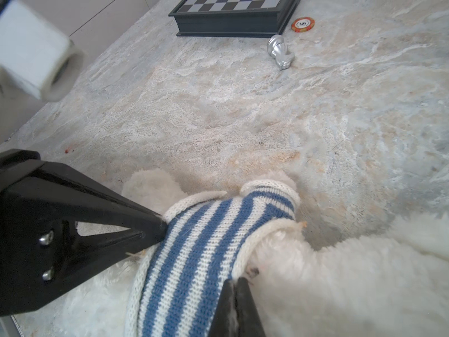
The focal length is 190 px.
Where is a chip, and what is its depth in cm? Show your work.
Pixel: (302, 24)
Edge pixels: (291, 26), (314, 23)
Apparent span = sqrt((314 - 291)^2 + (26 - 23)^2) = 23 px
Physical span: about 4.0 cm
Depth = focal length * physical span / apparent span = 190 * 4.0 / 23 = 33.0 cm
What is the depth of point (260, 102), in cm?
28.6
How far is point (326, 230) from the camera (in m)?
0.187
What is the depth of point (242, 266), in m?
0.098
